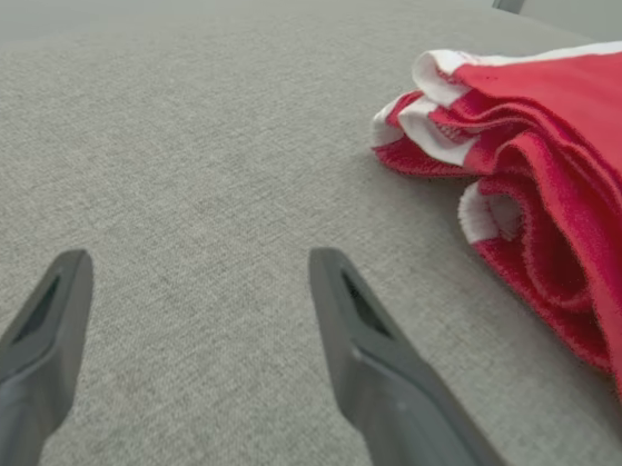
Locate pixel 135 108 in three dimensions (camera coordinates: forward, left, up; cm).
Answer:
(24.7, 8.2, 5.9)

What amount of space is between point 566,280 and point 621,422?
43mm

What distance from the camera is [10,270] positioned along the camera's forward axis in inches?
6.15

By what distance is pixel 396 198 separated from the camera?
8.82 inches

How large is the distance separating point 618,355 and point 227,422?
0.351ft

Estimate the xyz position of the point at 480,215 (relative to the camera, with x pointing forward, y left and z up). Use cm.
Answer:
(20.1, -5.7, 0.6)

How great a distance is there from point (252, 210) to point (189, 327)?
59 mm

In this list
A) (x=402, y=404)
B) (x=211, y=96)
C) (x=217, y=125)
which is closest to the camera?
(x=402, y=404)

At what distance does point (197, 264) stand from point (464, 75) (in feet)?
0.368

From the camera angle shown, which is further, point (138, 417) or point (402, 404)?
point (138, 417)

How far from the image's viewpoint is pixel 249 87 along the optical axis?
0.282m

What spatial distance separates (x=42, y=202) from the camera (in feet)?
0.599

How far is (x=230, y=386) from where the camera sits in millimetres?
144

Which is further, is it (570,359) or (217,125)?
(217,125)

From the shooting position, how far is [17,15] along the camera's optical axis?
575 mm

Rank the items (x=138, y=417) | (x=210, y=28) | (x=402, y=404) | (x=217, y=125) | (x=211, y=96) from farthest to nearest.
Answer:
(x=210, y=28) → (x=211, y=96) → (x=217, y=125) → (x=138, y=417) → (x=402, y=404)

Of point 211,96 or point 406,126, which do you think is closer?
point 406,126

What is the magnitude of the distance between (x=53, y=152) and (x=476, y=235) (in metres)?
0.164

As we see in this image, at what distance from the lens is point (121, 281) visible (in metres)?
0.162

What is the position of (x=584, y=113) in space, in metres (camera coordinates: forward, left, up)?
(0.187, -0.085, 0.038)

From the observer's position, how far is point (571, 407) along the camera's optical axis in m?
0.171

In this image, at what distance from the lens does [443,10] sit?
461 mm

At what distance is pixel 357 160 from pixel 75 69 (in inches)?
6.40
